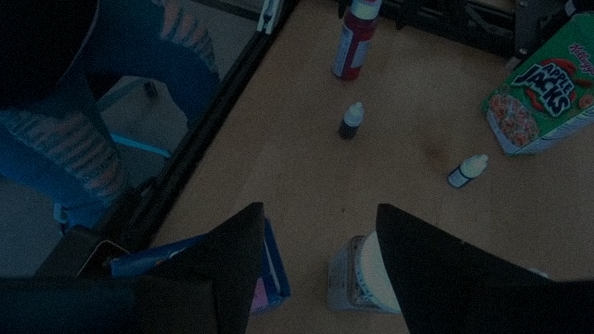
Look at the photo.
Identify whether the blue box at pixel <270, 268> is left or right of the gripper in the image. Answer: Easy: left.
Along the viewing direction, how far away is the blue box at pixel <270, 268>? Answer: The blue box at pixel <270, 268> sits about 135 mm away.
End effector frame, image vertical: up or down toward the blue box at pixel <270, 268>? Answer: Move down in the image.
